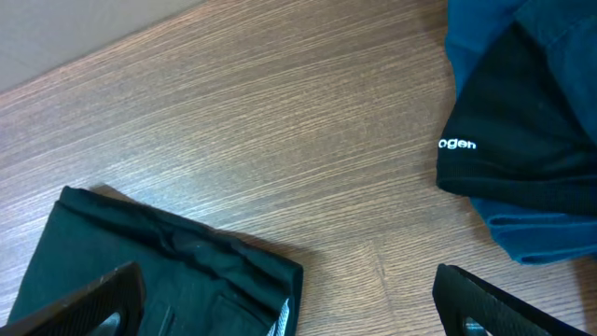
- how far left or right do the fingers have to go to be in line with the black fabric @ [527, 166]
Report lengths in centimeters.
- From here, 17.0 cm right.
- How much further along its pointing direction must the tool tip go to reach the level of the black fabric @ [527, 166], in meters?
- It's 0.130 m.
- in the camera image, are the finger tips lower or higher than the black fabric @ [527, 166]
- In the camera image, the finger tips appear lower than the black fabric @ [527, 166].
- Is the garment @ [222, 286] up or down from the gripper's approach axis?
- Shift down.
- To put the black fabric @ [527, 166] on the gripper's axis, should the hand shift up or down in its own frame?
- The gripper should go down.
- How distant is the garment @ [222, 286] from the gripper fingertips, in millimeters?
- roughly 185 mm
